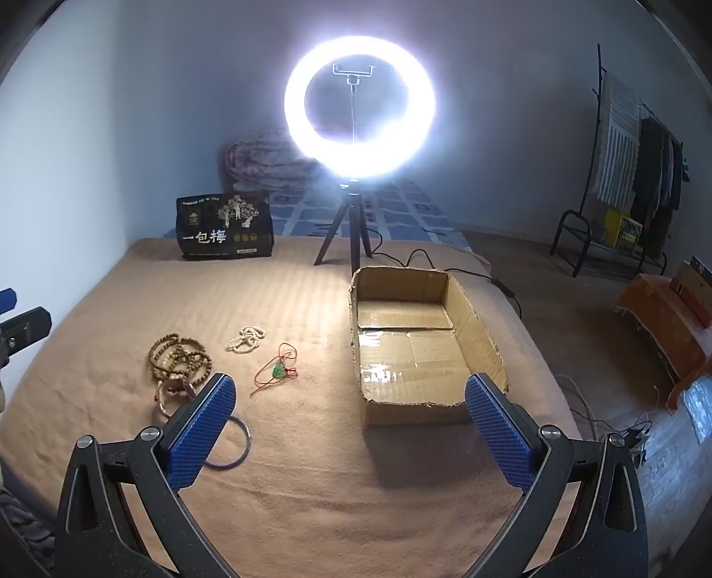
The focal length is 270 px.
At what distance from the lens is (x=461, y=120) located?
4.532 feet

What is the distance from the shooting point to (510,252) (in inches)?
61.20

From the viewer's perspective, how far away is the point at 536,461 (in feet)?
0.17

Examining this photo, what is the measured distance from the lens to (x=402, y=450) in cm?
25.9

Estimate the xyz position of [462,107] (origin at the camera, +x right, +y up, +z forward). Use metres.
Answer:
(0.711, 1.195, 1.330)

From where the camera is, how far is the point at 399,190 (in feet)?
4.33

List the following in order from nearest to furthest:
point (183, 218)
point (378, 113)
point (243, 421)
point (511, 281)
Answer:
point (243, 421)
point (378, 113)
point (183, 218)
point (511, 281)

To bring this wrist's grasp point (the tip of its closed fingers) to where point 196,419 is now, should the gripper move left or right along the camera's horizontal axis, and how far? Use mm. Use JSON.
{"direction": "left", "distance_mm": 51}

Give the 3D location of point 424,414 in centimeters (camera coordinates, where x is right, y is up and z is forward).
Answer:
(7.4, -11.9, 25.0)

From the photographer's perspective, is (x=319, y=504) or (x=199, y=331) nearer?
(x=319, y=504)

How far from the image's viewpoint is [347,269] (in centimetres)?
57.8

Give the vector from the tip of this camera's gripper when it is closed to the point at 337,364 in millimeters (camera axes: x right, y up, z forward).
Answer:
(-19, -56, 230)

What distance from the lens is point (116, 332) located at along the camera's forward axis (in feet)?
1.19

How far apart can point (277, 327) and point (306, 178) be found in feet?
3.16

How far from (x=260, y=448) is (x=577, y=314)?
146.6cm

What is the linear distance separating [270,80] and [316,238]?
1.13m

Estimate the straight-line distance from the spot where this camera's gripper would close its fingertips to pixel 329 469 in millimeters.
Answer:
180

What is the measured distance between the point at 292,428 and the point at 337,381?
87mm

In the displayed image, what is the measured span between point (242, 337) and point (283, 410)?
14.1 centimetres

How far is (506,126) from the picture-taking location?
135.0 centimetres

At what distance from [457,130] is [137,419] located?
1947 millimetres

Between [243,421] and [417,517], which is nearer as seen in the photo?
[417,517]

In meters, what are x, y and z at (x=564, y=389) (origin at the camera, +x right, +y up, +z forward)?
(0.724, -0.318, 0.674)

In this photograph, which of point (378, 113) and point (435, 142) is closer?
point (378, 113)

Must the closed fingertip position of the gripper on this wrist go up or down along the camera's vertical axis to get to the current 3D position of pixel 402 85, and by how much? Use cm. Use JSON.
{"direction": "up", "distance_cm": 39.1}

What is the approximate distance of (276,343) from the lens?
38.7 centimetres

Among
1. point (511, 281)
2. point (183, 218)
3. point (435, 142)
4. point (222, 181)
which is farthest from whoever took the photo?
point (435, 142)
